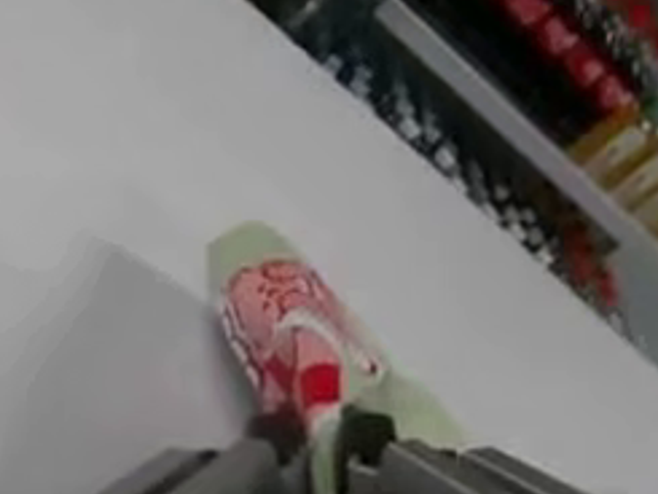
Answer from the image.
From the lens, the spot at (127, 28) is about 14.5 inches away.
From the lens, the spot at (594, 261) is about 66.1 inches away.
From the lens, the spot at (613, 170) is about 57.4 inches away.
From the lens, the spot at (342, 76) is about 55.3 inches away.
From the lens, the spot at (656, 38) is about 54.2 inches away.
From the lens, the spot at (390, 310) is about 15.7 inches away.
